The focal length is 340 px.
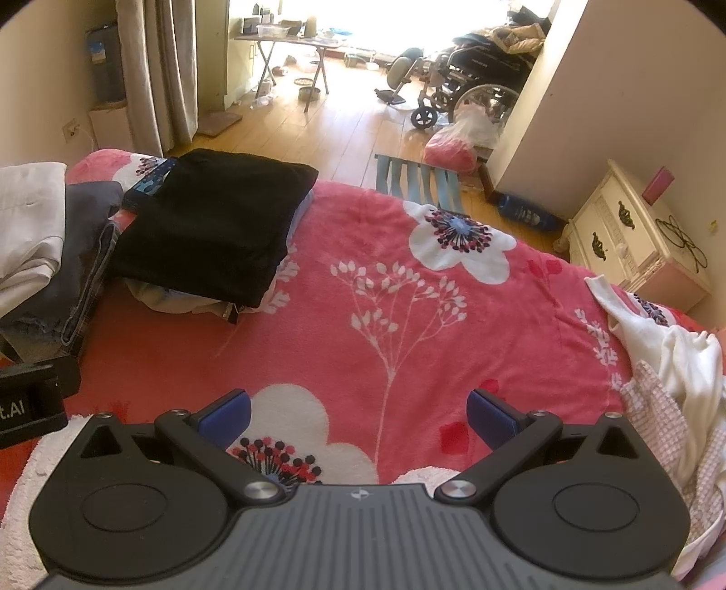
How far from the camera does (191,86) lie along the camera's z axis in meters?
1.015

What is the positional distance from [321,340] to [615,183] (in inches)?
48.30

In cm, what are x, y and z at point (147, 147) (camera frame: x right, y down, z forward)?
(-84.9, -65.1, 100.3)

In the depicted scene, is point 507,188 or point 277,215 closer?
point 277,215

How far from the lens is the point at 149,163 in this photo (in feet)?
1.652

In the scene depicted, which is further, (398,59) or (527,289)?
(398,59)

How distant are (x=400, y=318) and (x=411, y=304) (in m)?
0.029

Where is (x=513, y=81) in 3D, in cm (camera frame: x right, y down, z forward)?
(70.5, -109.2, 119.2)

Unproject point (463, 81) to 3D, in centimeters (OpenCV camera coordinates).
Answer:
(48.6, -114.0, 131.7)

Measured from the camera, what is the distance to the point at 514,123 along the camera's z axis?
1184 millimetres

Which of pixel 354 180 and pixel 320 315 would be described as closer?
pixel 320 315

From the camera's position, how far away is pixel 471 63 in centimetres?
121.6

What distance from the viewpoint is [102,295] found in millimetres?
355

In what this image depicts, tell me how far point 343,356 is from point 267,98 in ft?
5.555

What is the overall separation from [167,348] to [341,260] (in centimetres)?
26.2

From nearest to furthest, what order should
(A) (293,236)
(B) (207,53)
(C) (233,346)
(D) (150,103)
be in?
(C) (233,346)
(A) (293,236)
(D) (150,103)
(B) (207,53)

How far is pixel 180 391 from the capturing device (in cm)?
33.8

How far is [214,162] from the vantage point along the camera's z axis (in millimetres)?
433

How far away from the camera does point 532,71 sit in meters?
1.006

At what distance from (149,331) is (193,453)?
37.3cm

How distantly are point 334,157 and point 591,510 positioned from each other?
1.496m

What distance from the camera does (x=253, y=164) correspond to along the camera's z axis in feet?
1.439

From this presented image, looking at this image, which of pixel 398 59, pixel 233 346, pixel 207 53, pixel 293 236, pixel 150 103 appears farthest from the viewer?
pixel 398 59
